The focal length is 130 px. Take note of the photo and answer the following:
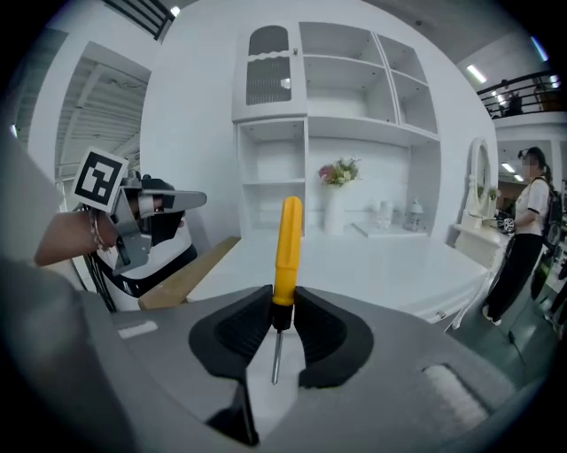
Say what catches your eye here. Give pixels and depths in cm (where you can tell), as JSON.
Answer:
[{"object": "yellow handle", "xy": [289, 244], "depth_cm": 10.6}, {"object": "shaft", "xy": [277, 356]}]

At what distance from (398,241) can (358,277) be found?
374 millimetres

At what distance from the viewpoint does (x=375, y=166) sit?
2.138 ft

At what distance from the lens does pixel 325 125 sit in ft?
1.588

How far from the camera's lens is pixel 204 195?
201 millimetres

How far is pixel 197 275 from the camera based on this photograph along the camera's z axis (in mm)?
434

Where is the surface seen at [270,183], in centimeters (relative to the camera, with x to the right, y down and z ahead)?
(-4.9, -15.4, 50.6)

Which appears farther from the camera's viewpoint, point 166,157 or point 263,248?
point 166,157

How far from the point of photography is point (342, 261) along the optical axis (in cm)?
39.2

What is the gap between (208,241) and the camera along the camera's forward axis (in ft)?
2.988

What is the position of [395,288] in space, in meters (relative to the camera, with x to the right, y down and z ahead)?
(0.273, 0.161, 0.250)

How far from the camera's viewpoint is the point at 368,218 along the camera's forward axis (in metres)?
0.727

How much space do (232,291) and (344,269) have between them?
302 mm

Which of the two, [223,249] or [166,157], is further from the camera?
[166,157]

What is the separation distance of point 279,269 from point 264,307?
0.104 feet

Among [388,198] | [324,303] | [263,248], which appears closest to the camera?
[324,303]

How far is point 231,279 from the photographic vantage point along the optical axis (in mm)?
325

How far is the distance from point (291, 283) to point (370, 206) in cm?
82.1
